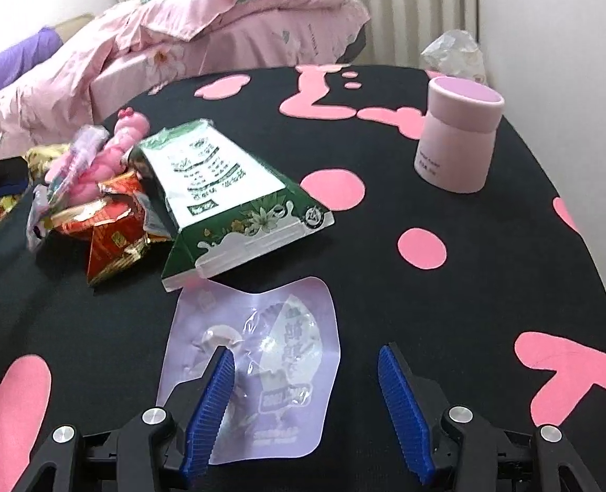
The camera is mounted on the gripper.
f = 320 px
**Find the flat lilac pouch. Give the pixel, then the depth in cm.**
274,355, 12.2 cm

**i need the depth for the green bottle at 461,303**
I don't see a green bottle.

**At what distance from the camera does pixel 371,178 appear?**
Its depth is about 20.8 cm.

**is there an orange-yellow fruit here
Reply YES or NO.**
NO

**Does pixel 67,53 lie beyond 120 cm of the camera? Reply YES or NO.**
NO

